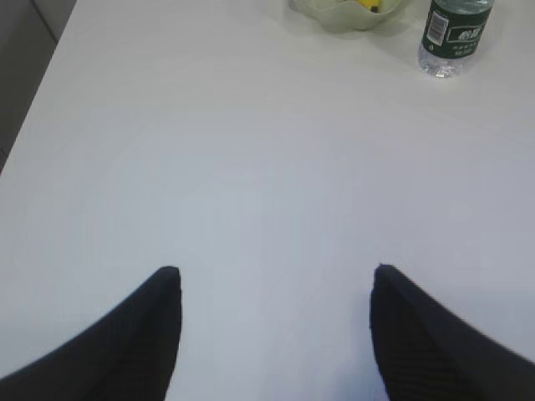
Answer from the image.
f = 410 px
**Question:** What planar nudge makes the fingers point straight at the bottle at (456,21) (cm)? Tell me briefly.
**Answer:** About 18.4 cm right and 7.9 cm up.

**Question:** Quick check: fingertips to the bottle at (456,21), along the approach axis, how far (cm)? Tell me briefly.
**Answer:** Roughly 34.8 cm.

